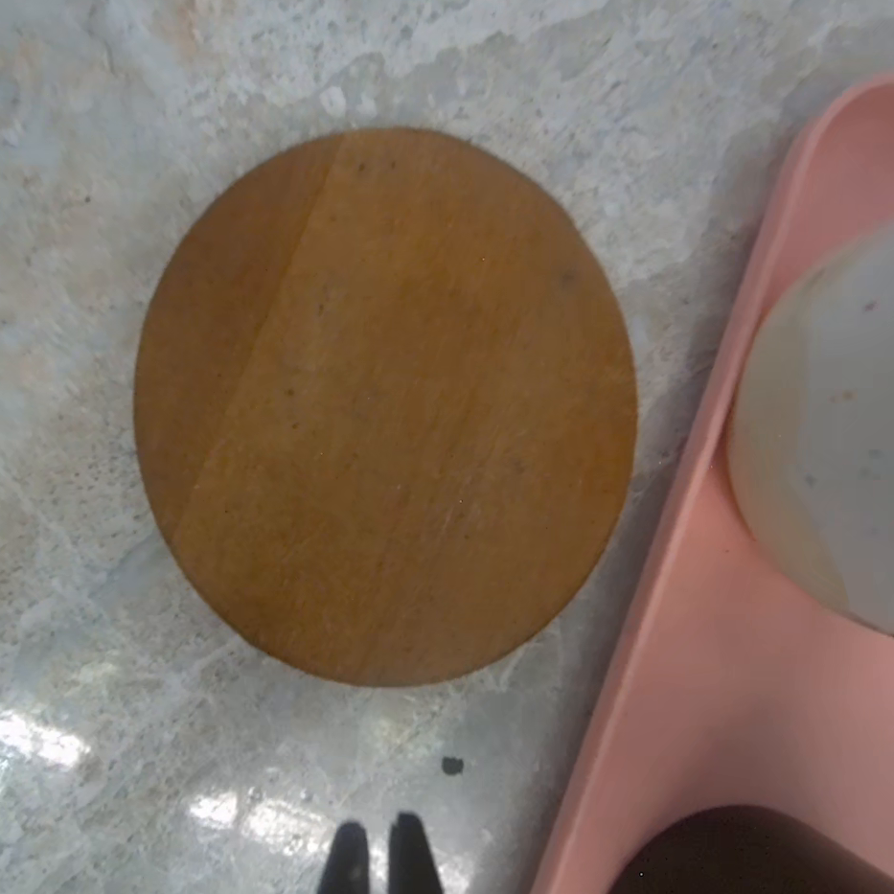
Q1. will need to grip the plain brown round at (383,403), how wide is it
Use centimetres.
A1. 10.8 centimetres

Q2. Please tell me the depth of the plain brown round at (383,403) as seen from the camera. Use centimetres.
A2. 13.6 centimetres

